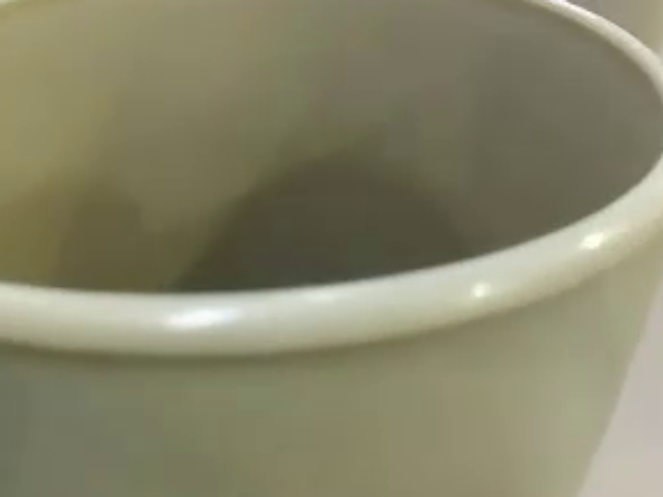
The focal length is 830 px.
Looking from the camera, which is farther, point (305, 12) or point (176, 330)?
point (305, 12)

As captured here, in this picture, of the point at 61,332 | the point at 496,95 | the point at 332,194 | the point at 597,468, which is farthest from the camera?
the point at 597,468

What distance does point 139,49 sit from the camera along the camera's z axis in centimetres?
10.9

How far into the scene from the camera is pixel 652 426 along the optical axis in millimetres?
246

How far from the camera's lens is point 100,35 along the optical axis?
0.344 feet

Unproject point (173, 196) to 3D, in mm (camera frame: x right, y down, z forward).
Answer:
(-23, -8, 120)

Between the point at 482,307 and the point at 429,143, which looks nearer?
the point at 482,307

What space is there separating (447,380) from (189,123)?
7.4 centimetres

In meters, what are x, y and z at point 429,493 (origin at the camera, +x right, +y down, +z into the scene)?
(0.007, 0.017, 0.057)

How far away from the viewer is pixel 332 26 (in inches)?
4.36

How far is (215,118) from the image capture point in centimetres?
11.6

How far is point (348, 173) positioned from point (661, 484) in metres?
0.17

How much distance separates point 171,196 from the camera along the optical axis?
0.12 metres

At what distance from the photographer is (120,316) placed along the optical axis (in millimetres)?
47

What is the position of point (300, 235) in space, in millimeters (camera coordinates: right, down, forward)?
(-5, -2, 125)

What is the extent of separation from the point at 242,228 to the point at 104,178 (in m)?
0.02

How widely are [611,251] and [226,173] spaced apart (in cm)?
7.5

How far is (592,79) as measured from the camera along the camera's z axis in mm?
85

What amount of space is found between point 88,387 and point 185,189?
7.4 centimetres

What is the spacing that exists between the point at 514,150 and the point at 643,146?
2.7 cm

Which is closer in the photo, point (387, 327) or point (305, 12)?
point (387, 327)

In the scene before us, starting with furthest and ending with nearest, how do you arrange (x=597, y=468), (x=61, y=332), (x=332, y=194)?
(x=597, y=468)
(x=332, y=194)
(x=61, y=332)

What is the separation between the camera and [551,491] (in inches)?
2.66
